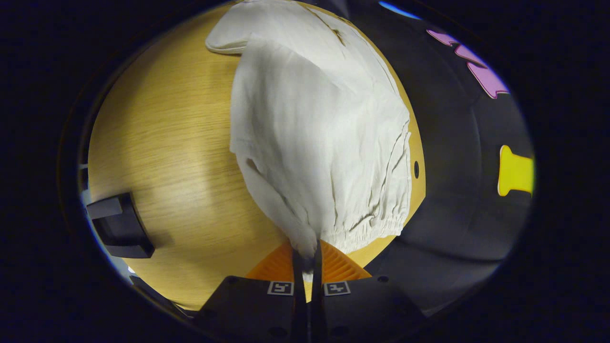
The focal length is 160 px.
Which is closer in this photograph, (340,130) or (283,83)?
(283,83)

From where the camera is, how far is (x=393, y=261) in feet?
1.520

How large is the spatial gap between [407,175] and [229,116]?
0.351 meters

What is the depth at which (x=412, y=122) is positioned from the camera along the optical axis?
400mm

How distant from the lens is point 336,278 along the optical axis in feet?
0.244

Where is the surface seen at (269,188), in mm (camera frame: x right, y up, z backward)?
(-29, -12, -119)

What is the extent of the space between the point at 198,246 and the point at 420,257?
0.725 meters

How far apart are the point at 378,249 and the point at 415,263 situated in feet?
1.376

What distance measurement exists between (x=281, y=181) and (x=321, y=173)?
0.138 ft

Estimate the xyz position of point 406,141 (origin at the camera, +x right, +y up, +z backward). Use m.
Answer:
(0.244, 0.094, -0.303)

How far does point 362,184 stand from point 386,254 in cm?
57.2

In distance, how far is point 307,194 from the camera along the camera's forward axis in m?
0.138

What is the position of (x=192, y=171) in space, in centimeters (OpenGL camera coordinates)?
(-8.9, 0.4, -9.6)

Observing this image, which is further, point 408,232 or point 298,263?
point 408,232

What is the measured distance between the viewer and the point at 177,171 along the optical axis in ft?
0.288

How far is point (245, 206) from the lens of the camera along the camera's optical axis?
0.393 feet

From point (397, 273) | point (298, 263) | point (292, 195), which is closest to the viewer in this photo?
point (298, 263)

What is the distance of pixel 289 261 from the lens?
0.096 metres

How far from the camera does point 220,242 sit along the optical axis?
0.342 feet

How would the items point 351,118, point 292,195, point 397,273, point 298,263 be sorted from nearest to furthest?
1. point 298,263
2. point 292,195
3. point 351,118
4. point 397,273

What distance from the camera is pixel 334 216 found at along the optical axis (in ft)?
0.525

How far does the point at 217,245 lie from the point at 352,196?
159 millimetres

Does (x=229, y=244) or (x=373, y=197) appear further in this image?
(x=373, y=197)
